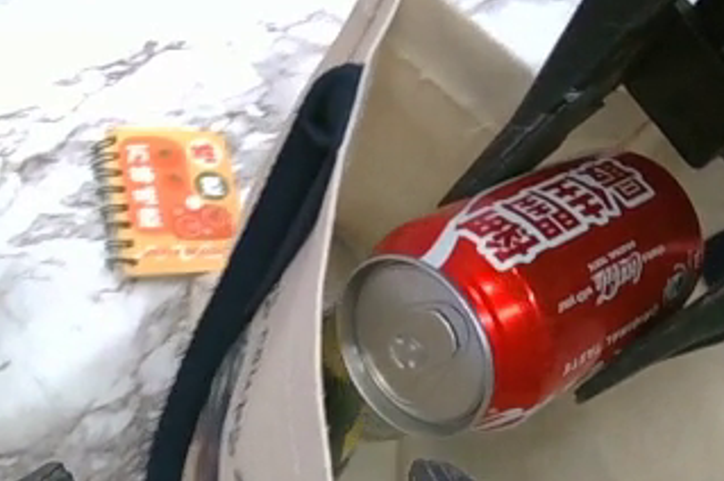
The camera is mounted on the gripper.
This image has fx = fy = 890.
The real width of the red can is roughly 0.058 metres.
Looking through the camera, the red can is about 0.224 metres away.
Measured end to end, the red can is approximately 0.119 metres.
The small orange spiral notebook has a depth from the camera of 0.550 metres.
